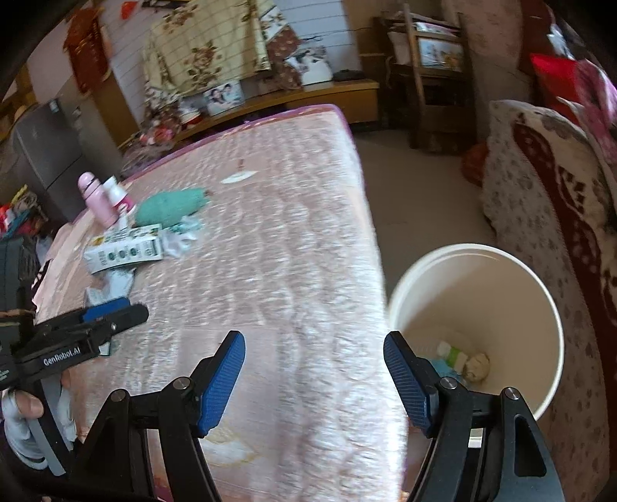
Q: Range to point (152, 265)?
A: 28.0 cm
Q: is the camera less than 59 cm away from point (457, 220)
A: No
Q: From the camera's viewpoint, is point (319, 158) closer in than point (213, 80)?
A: Yes
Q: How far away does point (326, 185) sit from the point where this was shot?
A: 29.0 cm
